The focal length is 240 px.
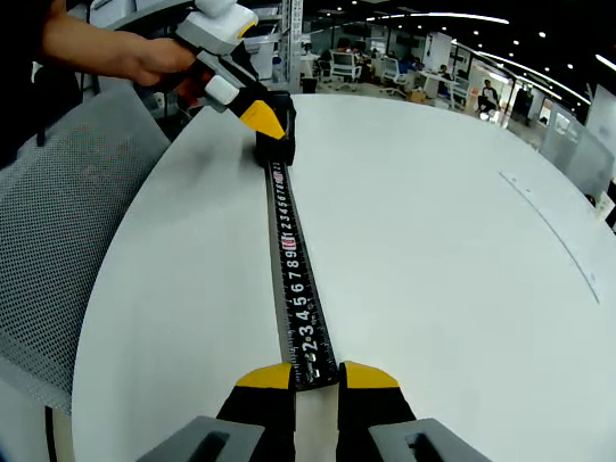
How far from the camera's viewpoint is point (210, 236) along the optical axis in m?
0.192

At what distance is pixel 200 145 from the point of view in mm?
330

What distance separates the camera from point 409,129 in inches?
16.17

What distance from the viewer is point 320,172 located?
10.46 inches

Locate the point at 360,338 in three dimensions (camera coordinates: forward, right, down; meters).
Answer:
(0.135, 0.032, 0.066)

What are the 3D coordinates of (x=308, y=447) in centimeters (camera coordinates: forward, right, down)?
(8.7, -0.2, 11.1)

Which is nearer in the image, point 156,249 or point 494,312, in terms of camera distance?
point 494,312

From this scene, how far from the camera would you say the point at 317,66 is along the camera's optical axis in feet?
12.904

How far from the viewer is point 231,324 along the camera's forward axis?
0.455ft

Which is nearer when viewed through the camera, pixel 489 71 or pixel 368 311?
pixel 368 311

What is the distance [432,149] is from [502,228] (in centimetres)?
18.5

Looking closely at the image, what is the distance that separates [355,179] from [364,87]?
4852mm

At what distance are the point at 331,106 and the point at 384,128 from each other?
0.548 feet

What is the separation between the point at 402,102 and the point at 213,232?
26.64 inches

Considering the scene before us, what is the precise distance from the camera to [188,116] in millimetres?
988

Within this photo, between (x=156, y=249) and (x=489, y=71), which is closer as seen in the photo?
(x=156, y=249)

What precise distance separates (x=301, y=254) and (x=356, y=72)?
497.0cm

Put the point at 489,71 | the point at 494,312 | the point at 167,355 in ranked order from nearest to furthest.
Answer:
1. the point at 167,355
2. the point at 494,312
3. the point at 489,71

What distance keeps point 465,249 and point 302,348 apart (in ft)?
0.572

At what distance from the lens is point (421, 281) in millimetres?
166

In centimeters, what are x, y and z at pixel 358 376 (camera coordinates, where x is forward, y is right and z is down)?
(8.7, 2.1, 6.1)

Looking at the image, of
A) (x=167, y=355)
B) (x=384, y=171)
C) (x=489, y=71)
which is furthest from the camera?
(x=489, y=71)

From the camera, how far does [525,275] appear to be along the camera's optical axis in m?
0.168
